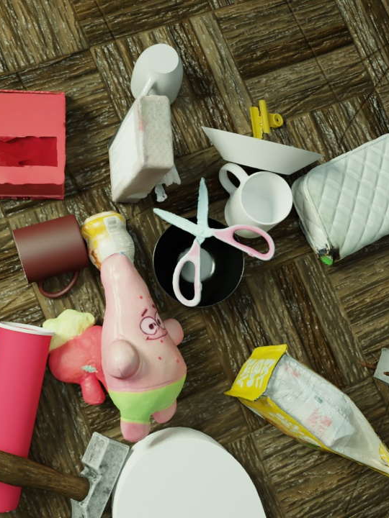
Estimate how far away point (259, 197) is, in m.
0.89
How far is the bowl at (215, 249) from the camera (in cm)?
91.4
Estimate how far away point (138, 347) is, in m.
0.79
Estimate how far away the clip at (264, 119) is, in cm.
98.7
